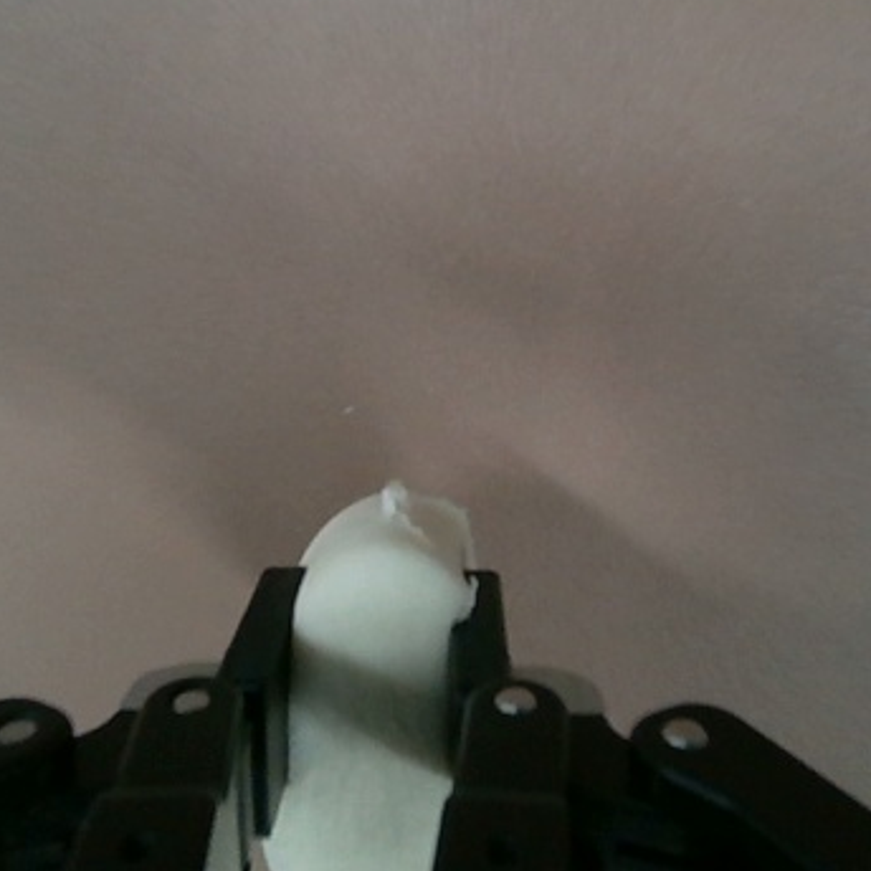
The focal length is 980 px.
### Fingertips to the bun at (373, 677), what's the distance?
roughly 0.031 m

